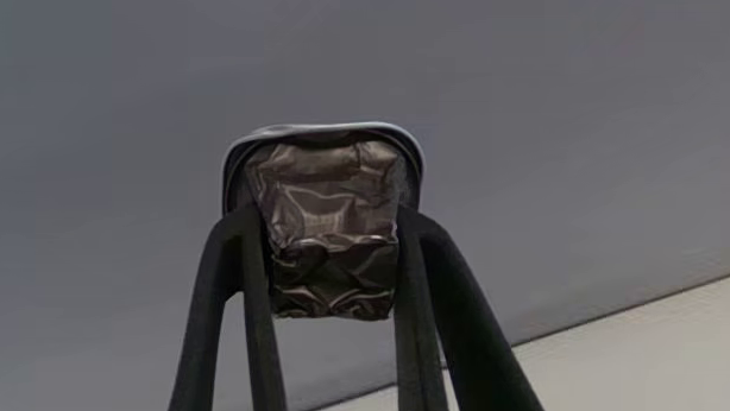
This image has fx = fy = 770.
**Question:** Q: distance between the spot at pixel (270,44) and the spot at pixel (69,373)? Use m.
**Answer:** Approx. 0.145 meters

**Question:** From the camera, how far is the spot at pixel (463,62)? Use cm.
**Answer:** Approx. 22.9 centimeters

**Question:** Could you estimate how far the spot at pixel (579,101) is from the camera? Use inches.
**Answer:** Approx. 10.4 inches

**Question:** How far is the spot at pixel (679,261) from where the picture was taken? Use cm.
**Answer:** Approx. 38.7 centimeters

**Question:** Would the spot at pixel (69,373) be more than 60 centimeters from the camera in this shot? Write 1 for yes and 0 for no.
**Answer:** 0

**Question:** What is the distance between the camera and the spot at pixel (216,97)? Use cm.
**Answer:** Approx. 20.0 centimeters

